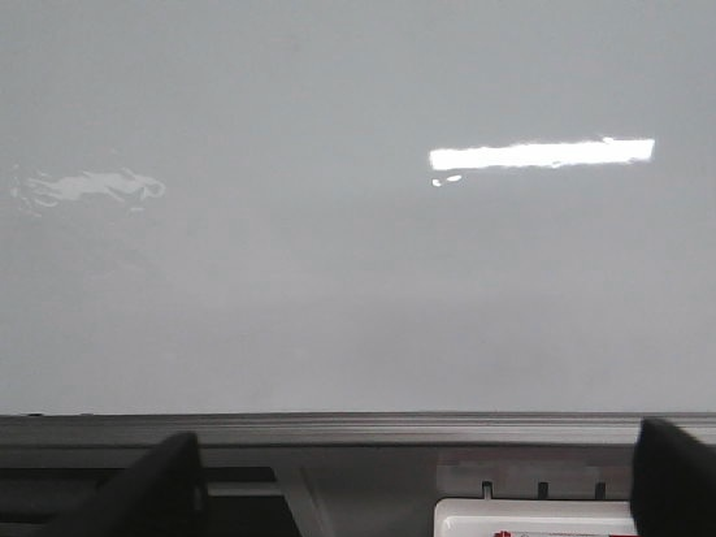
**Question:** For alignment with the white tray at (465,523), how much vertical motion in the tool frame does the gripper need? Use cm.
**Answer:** 24.3 centimeters down

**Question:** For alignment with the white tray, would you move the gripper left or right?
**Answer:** Right

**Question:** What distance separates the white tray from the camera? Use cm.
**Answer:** About 46.1 centimeters

